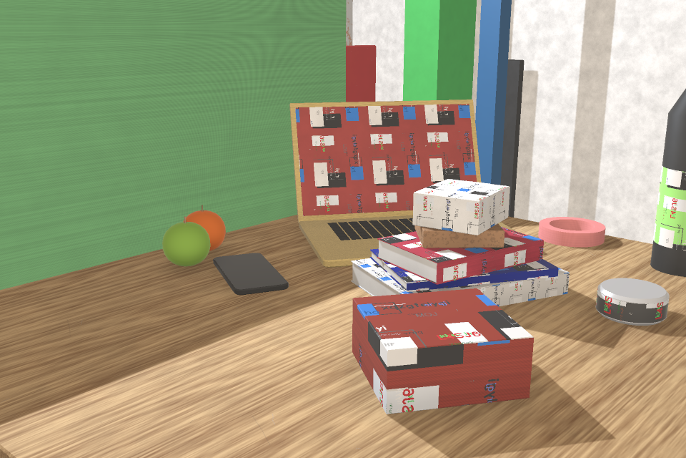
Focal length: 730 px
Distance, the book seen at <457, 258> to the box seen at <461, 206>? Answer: about 0.069 m
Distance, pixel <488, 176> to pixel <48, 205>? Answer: about 2.198 m
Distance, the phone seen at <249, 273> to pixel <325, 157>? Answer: about 0.369 m
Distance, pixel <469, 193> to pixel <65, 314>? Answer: about 0.544 m
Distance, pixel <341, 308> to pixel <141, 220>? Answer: about 0.520 m
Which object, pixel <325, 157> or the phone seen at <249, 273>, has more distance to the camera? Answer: pixel <325, 157>
